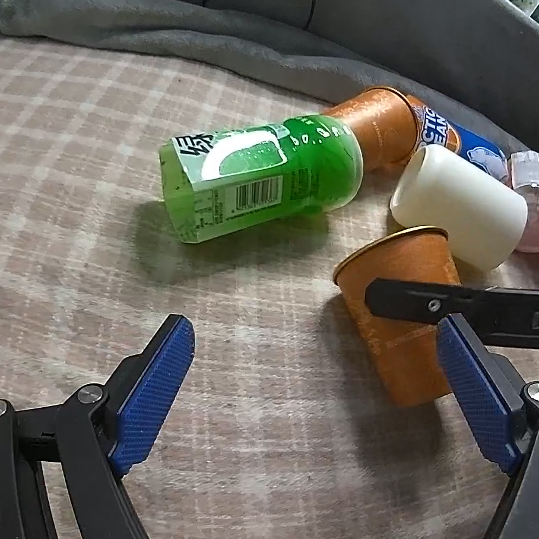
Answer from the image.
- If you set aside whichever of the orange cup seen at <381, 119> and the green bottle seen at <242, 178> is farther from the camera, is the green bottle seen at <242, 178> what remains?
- yes
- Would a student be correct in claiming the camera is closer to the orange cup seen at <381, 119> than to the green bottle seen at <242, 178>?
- no
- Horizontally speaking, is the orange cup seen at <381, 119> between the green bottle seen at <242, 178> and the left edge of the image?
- no
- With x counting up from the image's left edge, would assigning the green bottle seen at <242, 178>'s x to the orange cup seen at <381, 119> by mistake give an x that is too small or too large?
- too small
